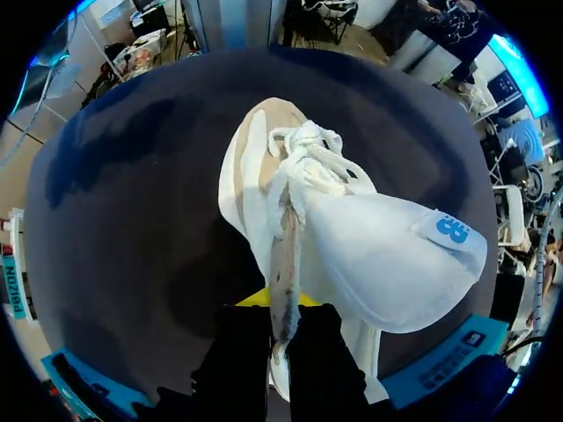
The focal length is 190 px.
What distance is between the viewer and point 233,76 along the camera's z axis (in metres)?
0.233

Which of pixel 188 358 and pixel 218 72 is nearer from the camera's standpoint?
pixel 188 358

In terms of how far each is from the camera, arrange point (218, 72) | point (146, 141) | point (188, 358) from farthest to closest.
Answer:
point (218, 72) > point (146, 141) > point (188, 358)

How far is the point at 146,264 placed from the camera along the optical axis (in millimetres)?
189

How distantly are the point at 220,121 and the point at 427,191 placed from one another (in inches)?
13.41

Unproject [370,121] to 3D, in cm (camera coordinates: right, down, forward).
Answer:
(14.4, -14.9, 24.3)

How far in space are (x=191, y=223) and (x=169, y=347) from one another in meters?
0.184

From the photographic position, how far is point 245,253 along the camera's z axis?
0.203 m

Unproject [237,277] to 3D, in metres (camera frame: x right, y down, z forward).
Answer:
(-0.047, 0.070, 0.199)

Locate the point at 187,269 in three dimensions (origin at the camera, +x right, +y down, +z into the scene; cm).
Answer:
(-10.8, 6.4, 19.4)

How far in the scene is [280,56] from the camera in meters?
0.247

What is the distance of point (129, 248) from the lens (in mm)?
188

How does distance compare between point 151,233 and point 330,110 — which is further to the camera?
point 330,110

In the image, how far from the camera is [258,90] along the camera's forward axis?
23.2 cm

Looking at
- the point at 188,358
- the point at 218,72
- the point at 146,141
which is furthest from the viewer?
the point at 218,72

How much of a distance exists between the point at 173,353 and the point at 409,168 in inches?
17.87

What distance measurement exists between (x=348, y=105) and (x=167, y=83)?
0.316 meters

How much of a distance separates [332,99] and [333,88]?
0.030m

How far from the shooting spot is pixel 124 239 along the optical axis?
0.189 meters

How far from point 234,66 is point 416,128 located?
35.1 cm

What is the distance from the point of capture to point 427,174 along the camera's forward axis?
0.245 meters

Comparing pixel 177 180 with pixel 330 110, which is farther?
pixel 330 110

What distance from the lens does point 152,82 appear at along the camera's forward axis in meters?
0.221
